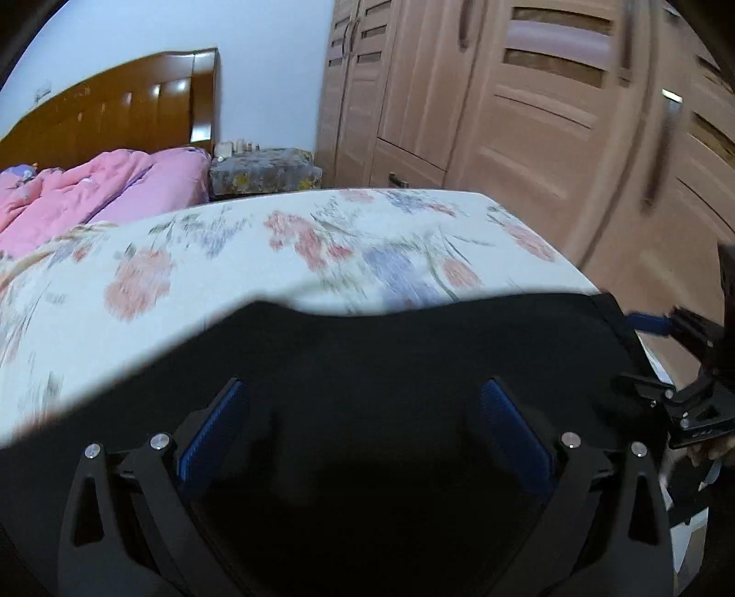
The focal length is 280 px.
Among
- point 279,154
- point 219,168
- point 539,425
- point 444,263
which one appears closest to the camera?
point 539,425

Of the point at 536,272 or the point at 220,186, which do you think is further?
the point at 220,186

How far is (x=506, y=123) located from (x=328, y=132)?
1111 millimetres

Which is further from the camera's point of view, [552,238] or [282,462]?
[552,238]

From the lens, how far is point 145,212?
53.0 centimetres

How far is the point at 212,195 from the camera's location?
3.685ft

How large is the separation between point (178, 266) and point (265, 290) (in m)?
0.105

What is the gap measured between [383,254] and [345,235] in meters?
0.052

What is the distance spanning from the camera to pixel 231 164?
1.139 meters

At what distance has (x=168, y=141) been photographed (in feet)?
3.245

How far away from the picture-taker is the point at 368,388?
152mm

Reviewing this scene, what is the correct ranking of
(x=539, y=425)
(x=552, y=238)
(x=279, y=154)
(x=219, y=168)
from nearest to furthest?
(x=539, y=425) < (x=552, y=238) < (x=219, y=168) < (x=279, y=154)

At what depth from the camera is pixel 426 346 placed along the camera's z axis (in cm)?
17.6

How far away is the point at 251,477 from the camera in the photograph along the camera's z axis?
10.3cm

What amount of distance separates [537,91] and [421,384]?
1.867ft

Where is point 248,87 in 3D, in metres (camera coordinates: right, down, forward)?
(-0.660, -1.194, 1.123)

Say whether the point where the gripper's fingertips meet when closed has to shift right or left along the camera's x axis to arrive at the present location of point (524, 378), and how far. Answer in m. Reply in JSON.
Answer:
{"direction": "right", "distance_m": 0.101}

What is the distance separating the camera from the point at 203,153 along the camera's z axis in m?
1.030

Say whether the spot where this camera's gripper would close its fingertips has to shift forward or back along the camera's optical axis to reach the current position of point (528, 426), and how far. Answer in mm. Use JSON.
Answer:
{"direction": "back", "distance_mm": 57}

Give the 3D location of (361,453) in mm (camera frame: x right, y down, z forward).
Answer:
(-3, 72, 123)

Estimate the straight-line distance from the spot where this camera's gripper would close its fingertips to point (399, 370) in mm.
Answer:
37

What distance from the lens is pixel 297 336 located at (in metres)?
0.171

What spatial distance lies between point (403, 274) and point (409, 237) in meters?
0.078

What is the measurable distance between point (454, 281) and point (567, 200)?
1.053 ft

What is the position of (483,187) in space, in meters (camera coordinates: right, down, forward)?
(0.257, -0.260, 0.556)

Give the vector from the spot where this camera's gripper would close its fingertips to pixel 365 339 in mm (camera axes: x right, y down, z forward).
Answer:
(-1, -13, 46)

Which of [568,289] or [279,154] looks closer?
[568,289]
